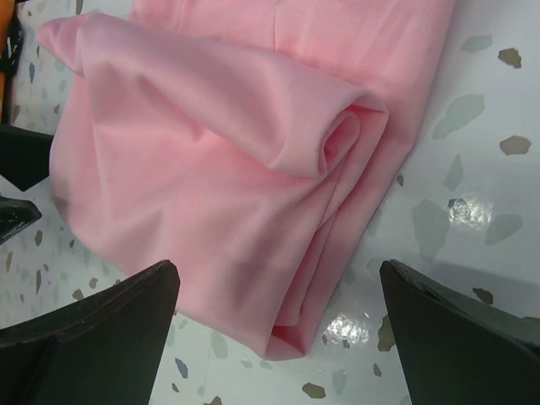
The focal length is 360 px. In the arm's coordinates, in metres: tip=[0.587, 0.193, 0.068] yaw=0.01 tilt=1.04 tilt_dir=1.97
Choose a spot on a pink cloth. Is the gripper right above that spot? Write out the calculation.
Pink cloth: at (220, 133)
Going straight down, the gripper lands at: (316, 264)
Offset right in the image ~ -0.029 m
Offset up in the image ~ 0.061 m
Image right, in the arm's axes = (cos(yaw), sin(yaw)) = (cos(0.01), sin(0.01)) = (1.000, 0.010)
Image up, in the arm's axes = (-sin(yaw), cos(yaw)) = (-0.010, 1.000)
Move = offset right * image right + offset up * image up = -0.029 * (1.000, 0.010) + 0.061 * (-0.010, 1.000) = (-0.030, 0.061) m
Target = tip + move = (0.587, 0.193) + (-0.030, 0.061) = (0.557, 0.254) m
Distance to move = sqrt((-0.030)**2 + 0.061**2) = 0.068 m
Lined up (within 0.02 m)? 0.068 >= 0.02, so no
